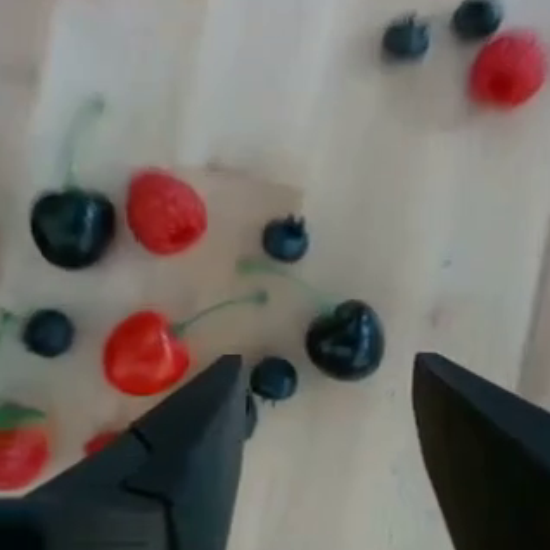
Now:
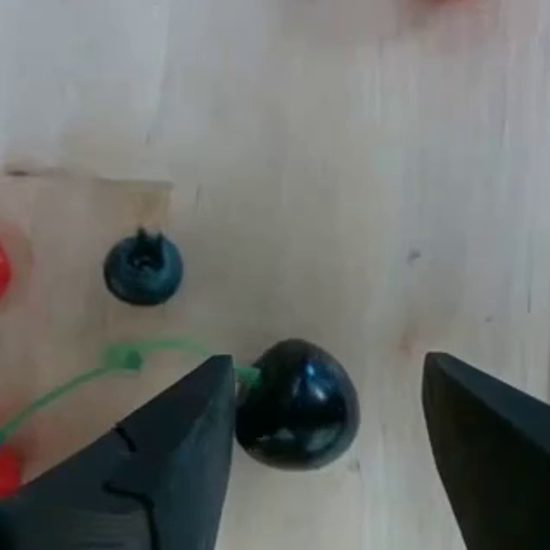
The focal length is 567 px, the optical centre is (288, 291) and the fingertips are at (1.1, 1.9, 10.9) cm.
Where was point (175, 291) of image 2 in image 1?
[303, 256]
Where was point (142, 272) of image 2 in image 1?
[286, 241]
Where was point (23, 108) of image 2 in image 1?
[224, 130]
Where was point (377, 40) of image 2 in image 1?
[442, 126]
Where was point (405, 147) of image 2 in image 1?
[451, 194]
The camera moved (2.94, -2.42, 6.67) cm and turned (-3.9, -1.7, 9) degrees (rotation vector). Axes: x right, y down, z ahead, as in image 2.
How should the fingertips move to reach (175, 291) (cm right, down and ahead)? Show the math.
Match in image 1: (303, 256)
Lens distortion: small
Corrected for the turn = (303, 256) rotated by (3.9, 1.7, -9) degrees = (311, 214)
Shift in x = 311 − 175 = 136 px
Pixels from centre = 311 − 288 = 23 px
Depth = (focal length × move right − pixels from centre × move ahead) ÷ shift = (567 × 2.94 − 23 × 6.67) ÷ 136 = (1666.98 − 153.41) ÷ 136 = 1513.57 ÷ 136 = 11.1 cm
Right of the camera = (x − centre x) × depth ÷ focal length = (175 − 288) × 11.1 ÷ 567 = -2.2 cm
Down from the camera = (y − centre y) × depth ÷ focal length = (291 − 291) × 11.1 ÷ 567 = 0.0 cm
From the fingertips = (right, down, depth) − fingertips = (-2.2, 0.0, 11.1) − (1.1, 1.9, 10.9) = (-3.3, -1.9, 0.2) cm
If I closed now, would that point be between the fingertips? maybe
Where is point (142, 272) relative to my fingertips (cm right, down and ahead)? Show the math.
Match in image 1: (286, 241)
Lens distortion: small
Corrected for the turn = (286, 241) rotated by (3.9, 1.7, -9) degrees = (292, 202)
Shift in x = 292 − 142 = 150 px
Pixels from centre = 292 − 288 = 4 px
Depth = (focal length × move right − pixels from centre × move ahead) ÷ shift = (567 × 2.94 − 4 × 6.67) ÷ 150 = (1666.98 − 26.68) ÷ 150 = 1640.3 ÷ 150 = 10.9 cm
Right of the camera = (x − centre x) × depth ÷ focal length = (142 − 288) × 10.9 ÷ 567 = -2.8 cm
Down from the camera = (y − centre y) × depth ÷ focal length = (272 − 291) × 10.9 ÷ 567 = -0.4 cm
From the fingertips = (right, down, depth) − fingertips = (-2.8, -0.4, 10.9) − (1.1, 1.9, 10.9) = (-3.9, -2.3, 0.0) cm
If I closed now, would that point be between the fingertips? no
